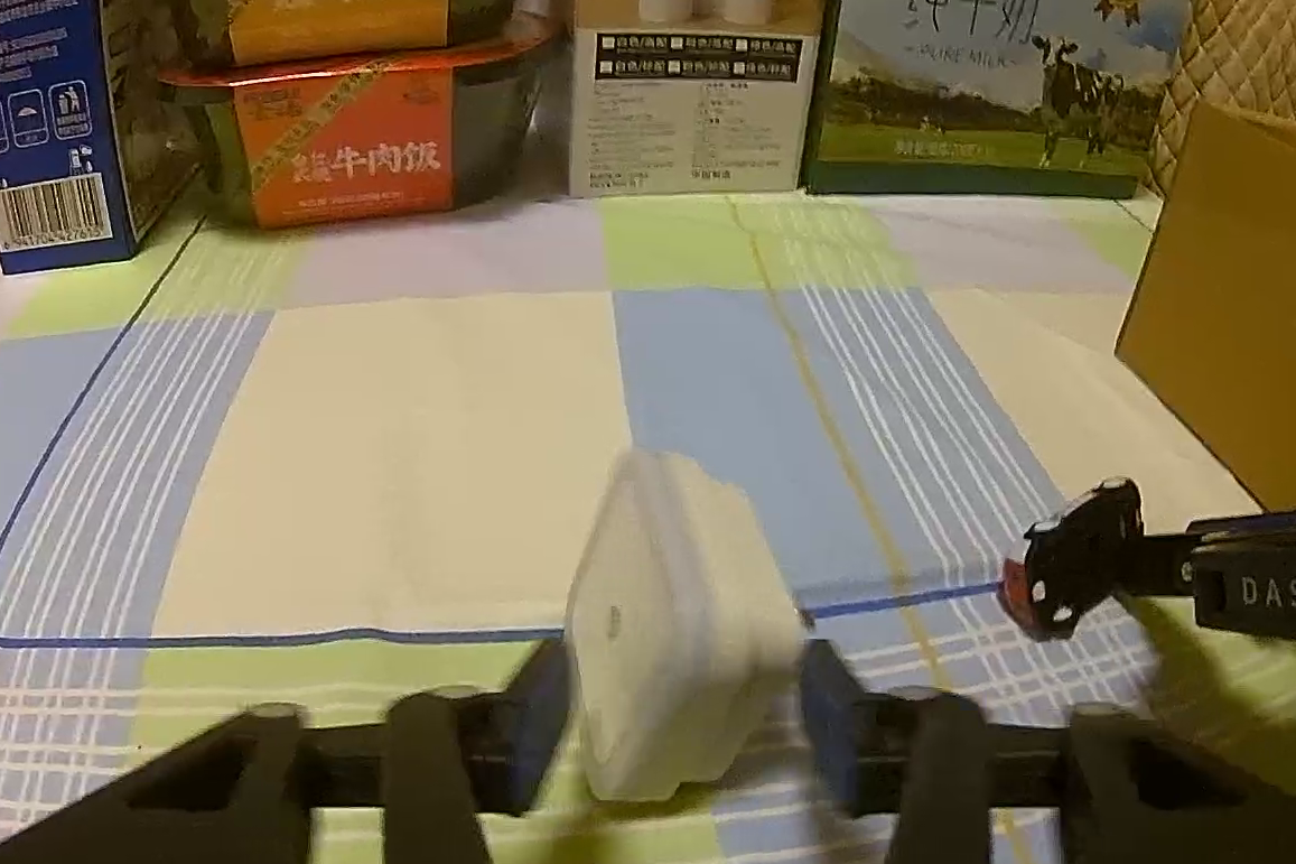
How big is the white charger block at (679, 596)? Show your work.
Actual size ≈ 6.8 cm
Edge pixels: (661, 452), (703, 781)
Size in pixels = √((703 - 661)² + (781 - 452)²) = 332 px
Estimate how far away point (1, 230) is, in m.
0.314
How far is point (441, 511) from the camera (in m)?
0.245
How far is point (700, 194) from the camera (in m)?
0.441
